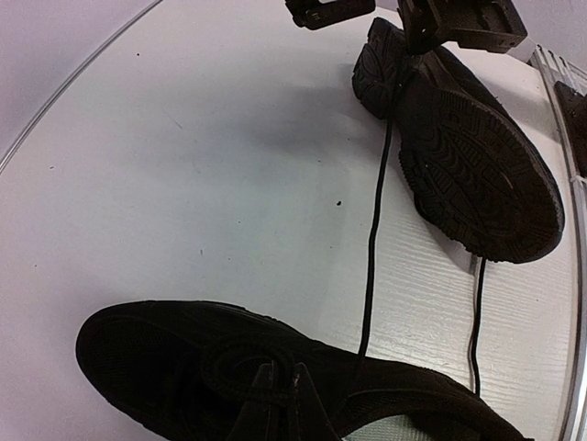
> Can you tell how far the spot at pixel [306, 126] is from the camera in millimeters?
The spot at pixel [306, 126] lies at roughly 310 mm from the camera.
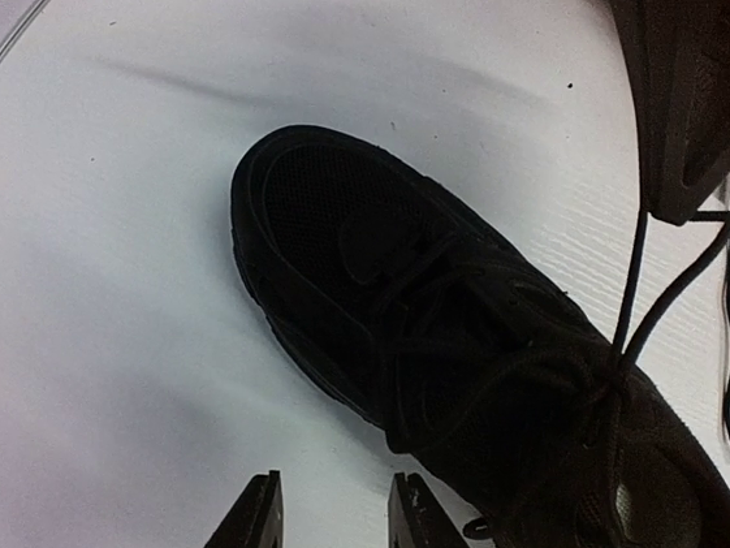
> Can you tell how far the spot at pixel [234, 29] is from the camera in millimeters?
The spot at pixel [234, 29] lies at roughly 252 mm from the camera.
